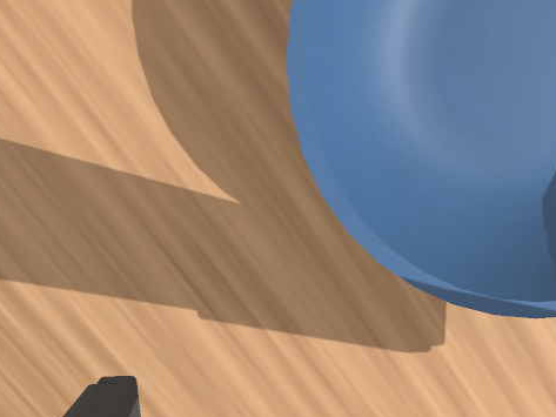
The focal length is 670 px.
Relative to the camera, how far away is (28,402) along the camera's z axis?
147 millimetres

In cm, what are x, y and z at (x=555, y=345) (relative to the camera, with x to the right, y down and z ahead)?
(5.8, 2.9, 13.5)

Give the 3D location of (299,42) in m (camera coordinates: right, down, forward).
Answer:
(0.003, -0.024, 0.099)

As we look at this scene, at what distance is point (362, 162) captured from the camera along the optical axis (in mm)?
112

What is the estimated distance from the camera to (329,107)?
10.7cm

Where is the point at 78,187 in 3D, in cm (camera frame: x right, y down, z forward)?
(-3.8, -0.4, 13.3)

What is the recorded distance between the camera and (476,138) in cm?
12.0

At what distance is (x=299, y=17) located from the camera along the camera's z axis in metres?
0.098

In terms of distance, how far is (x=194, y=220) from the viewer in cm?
13.3

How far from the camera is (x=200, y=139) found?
128 millimetres

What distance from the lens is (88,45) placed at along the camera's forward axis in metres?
0.125

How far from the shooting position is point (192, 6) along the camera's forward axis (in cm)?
12.2
